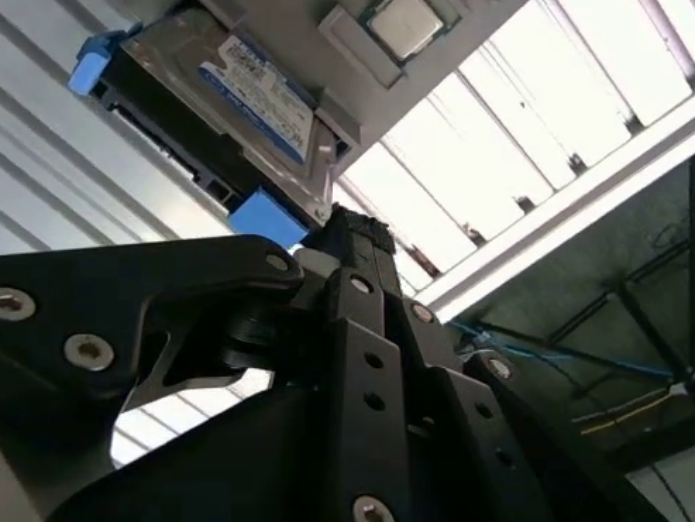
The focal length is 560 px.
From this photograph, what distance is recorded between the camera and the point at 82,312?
7.6 cm

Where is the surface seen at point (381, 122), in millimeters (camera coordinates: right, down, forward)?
(21, -86, 352)

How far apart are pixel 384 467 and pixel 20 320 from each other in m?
0.051

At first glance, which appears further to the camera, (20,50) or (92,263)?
(20,50)

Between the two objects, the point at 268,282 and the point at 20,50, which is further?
the point at 20,50

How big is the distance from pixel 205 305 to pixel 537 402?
6.7 cm

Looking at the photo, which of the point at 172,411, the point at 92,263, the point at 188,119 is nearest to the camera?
the point at 92,263

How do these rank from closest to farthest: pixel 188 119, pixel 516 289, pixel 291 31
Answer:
pixel 188 119 < pixel 291 31 < pixel 516 289

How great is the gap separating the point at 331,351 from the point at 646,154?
0.350 meters

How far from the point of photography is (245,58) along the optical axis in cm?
28.4

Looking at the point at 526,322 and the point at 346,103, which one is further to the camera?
the point at 526,322

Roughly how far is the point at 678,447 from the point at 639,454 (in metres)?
0.106

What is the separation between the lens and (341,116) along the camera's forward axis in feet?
1.092

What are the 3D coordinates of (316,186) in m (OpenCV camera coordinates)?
(-0.014, -0.032, 0.241)

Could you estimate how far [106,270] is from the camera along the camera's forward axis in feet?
0.282

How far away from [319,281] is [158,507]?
2.86 inches

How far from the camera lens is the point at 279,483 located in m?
0.071

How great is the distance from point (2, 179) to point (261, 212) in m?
0.268

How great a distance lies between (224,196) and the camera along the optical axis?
0.216m

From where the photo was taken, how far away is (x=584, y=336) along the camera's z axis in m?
1.447

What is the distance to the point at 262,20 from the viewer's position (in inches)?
12.59

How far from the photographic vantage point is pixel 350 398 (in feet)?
0.265

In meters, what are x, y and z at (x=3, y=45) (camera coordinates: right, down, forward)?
(-0.212, -0.132, 0.334)
